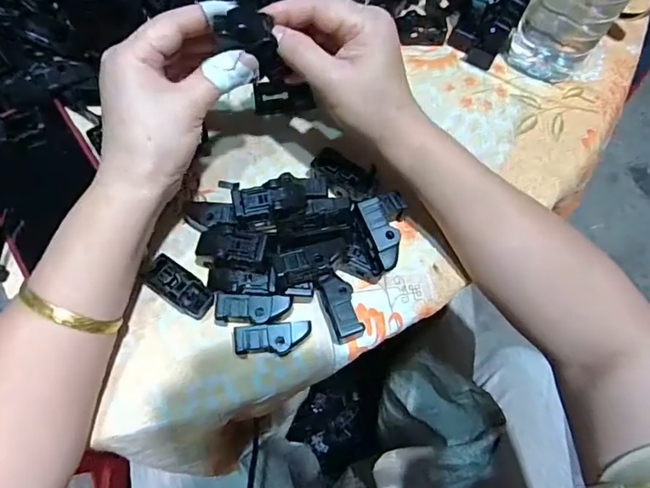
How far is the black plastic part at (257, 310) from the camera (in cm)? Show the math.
Edge pixels: (215, 306), (291, 308)
Physical size ≈ 5.0 cm
Apparent size = √((291 - 215)² + (308 - 306)²) = 76 px
Focal length ≈ 490 px
Depth = focal length · physical size / apparent size = 490 · 5.0 / 76 = 32.2 cm
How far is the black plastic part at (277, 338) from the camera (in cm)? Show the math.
Edge pixels: (233, 341), (310, 334)
Physical size ≈ 4.9 cm
Apparent size = √((310 - 233)² + (341 - 334)²) = 77 px
Depth = focal length · physical size / apparent size = 490 · 4.9 / 77 = 31.2 cm
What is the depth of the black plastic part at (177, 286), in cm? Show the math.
Edge pixels: (148, 264), (209, 309)
Physical size ≈ 5.1 cm
Apparent size = √((209 - 148)² + (309 - 264)²) = 76 px
Depth = focal length · physical size / apparent size = 490 · 5.1 / 76 = 32.9 cm
